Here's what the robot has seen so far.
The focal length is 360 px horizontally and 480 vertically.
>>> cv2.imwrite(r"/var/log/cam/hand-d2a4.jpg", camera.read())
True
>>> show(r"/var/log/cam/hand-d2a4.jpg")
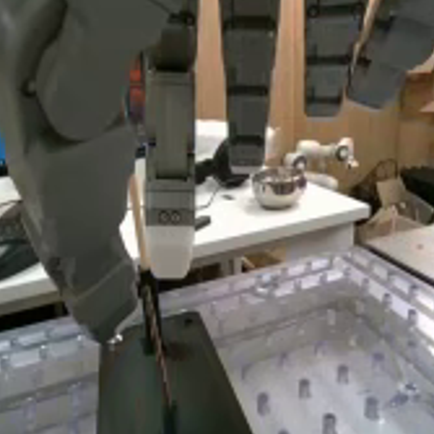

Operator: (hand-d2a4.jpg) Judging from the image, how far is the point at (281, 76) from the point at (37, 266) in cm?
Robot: around 221.3 cm
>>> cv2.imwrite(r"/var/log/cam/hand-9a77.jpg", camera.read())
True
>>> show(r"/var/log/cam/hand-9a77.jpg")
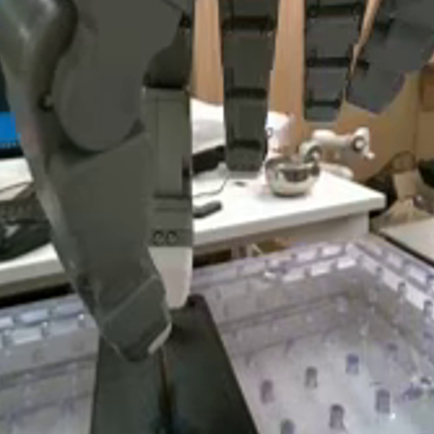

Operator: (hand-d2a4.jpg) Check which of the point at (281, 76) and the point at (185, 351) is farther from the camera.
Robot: the point at (281, 76)
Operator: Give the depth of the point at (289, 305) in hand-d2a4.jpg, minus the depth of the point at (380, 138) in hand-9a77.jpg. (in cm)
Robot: -258.4 cm
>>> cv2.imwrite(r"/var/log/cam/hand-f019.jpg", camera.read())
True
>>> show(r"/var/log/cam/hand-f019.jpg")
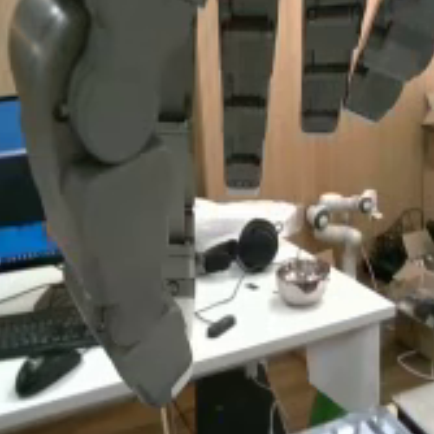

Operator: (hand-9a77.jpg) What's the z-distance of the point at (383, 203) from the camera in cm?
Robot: around 67.4 cm
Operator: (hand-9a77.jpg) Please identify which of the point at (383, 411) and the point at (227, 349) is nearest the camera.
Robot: the point at (383, 411)
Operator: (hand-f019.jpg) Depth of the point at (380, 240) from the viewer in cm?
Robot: around 287.3 cm
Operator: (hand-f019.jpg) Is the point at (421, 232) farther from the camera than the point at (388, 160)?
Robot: no
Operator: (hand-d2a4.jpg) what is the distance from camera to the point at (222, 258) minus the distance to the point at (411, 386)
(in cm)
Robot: around 45.2 cm
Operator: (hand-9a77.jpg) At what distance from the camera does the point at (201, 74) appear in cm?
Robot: around 231.4 cm
